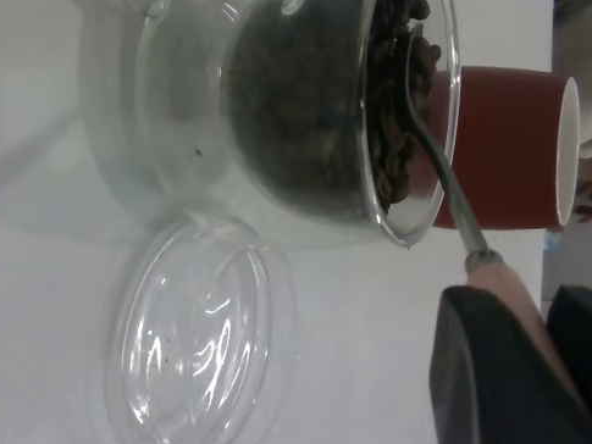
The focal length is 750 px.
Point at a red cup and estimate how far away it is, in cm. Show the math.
Location: (519, 118)
Opposite edges: (510, 228), (522, 70)
Apparent size = √((522 - 510)² + (228 - 70)²) = 158 px
True size ≈ 8.2 cm
Distance from the camera = focal length · true size / apparent size = 750 · 8.2 / 158 = 38.9 cm
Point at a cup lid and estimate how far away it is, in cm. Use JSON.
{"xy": [199, 366], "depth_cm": 26.2}
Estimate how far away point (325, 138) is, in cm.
19.2
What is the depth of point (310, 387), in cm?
34.4
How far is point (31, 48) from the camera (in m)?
0.196
